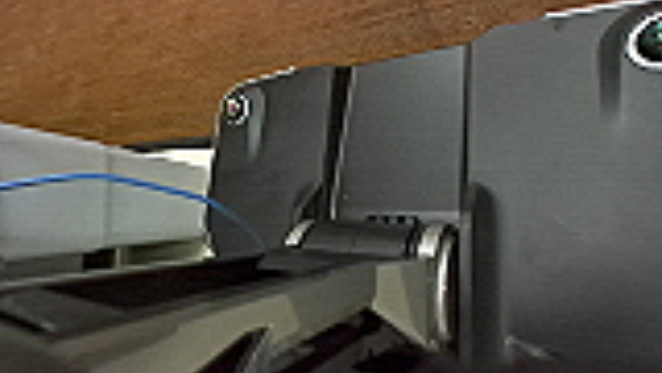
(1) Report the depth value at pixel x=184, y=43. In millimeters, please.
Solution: 1032 millimeters
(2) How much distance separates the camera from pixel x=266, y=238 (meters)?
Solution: 0.554 meters
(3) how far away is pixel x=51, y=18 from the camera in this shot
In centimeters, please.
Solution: 131.9 centimeters
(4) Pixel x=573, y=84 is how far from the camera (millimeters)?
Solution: 389 millimeters
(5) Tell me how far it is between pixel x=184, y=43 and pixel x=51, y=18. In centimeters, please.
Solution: 67.3 centimeters
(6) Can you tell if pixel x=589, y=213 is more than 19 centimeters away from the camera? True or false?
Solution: true
